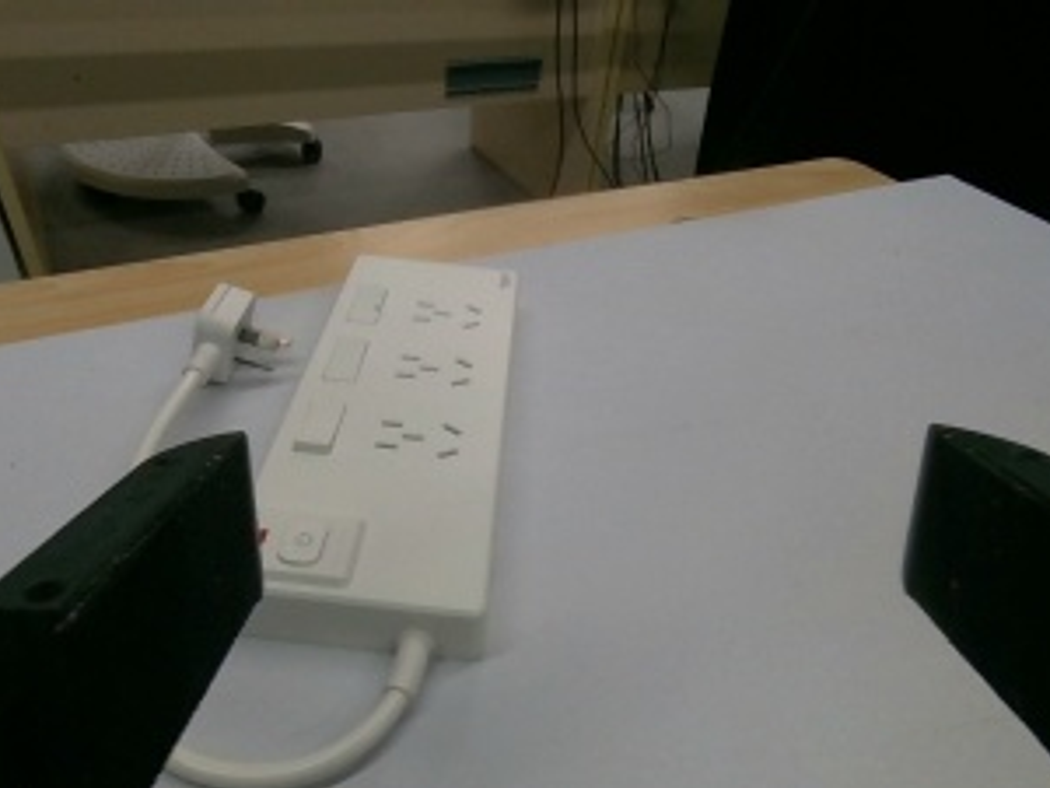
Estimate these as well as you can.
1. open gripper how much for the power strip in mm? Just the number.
84
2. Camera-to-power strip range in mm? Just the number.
276
